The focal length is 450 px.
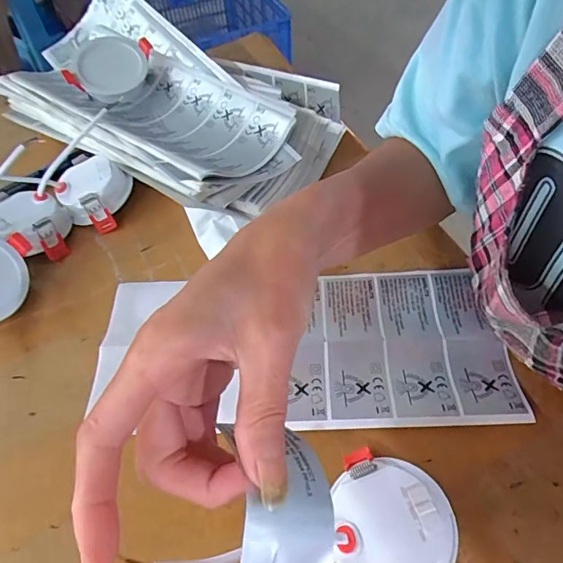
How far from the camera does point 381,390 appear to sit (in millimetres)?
308

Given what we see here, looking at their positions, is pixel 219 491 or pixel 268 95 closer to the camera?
pixel 219 491

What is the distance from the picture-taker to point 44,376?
1.096 ft

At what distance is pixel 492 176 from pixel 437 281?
0.447 feet

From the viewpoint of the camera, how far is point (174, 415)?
0.598ft

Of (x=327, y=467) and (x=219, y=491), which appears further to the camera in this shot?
(x=327, y=467)

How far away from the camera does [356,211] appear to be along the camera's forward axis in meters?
0.26

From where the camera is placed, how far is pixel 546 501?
265mm

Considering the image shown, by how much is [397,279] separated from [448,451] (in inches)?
5.26

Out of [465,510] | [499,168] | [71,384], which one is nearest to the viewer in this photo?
[499,168]

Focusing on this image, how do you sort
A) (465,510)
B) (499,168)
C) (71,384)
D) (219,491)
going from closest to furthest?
1. (219,491)
2. (499,168)
3. (465,510)
4. (71,384)

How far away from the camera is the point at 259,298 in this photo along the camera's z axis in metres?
0.17

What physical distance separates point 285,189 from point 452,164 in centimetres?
17.3

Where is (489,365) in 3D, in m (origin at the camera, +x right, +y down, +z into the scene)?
(0.146, 0.058, 0.316)

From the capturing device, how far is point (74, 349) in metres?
0.35

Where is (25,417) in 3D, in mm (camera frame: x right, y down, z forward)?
(-180, 95, 316)

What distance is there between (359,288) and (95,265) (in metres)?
0.23

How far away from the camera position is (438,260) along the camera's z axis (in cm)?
37.7

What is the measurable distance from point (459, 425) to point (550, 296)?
10.6 centimetres

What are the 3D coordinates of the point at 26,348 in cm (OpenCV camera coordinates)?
(-19.6, 5.2, 34.7)

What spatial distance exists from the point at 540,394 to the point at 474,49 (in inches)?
8.46

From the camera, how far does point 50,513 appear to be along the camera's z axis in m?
0.28

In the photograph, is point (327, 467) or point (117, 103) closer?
point (327, 467)
